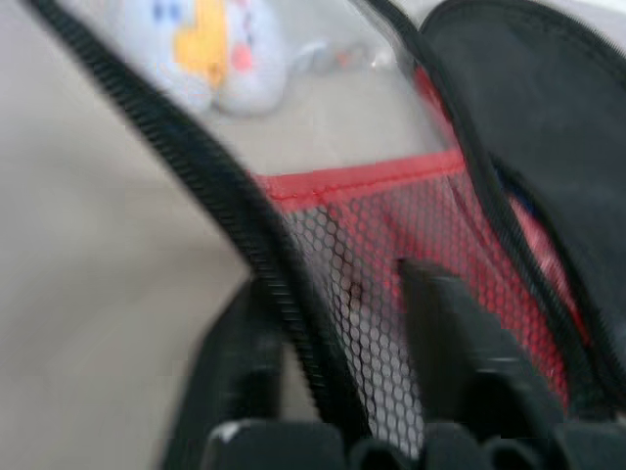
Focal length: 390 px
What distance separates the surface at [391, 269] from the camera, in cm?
10.7 centimetres.

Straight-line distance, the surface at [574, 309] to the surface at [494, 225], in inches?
1.6 inches.

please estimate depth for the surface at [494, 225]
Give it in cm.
14.0 centimetres.

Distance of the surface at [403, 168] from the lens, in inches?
5.2 inches.

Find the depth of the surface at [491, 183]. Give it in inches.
5.7 inches.

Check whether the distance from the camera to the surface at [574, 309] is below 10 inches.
Yes.

